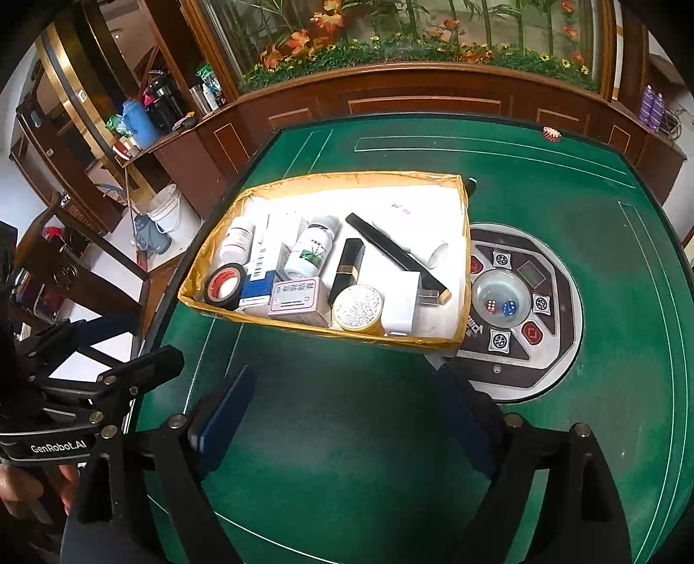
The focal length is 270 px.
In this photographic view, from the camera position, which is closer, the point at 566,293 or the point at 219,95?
the point at 566,293

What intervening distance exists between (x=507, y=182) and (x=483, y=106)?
35.14 inches

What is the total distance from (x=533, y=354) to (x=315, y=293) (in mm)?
200

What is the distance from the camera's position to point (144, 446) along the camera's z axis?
0.05m

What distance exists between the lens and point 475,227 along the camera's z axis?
26.9 cm

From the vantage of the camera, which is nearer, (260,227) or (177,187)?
(260,227)

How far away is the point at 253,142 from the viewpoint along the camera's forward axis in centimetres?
121.9

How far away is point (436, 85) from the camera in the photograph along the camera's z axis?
0.80 metres

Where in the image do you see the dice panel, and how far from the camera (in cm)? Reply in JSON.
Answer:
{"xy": [508, 300], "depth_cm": 22.0}

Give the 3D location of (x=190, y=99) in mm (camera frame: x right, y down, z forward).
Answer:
(-819, -1009, 946)

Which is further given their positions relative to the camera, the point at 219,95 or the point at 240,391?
the point at 219,95

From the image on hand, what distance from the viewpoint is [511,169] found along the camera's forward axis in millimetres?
308

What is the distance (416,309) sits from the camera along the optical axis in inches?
7.48

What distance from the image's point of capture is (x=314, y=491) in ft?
0.57

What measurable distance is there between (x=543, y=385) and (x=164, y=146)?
1.73 metres

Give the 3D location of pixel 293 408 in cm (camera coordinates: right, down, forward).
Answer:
(-4.6, 10.3, 21.5)

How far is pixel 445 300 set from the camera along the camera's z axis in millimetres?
211

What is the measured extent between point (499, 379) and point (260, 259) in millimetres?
250
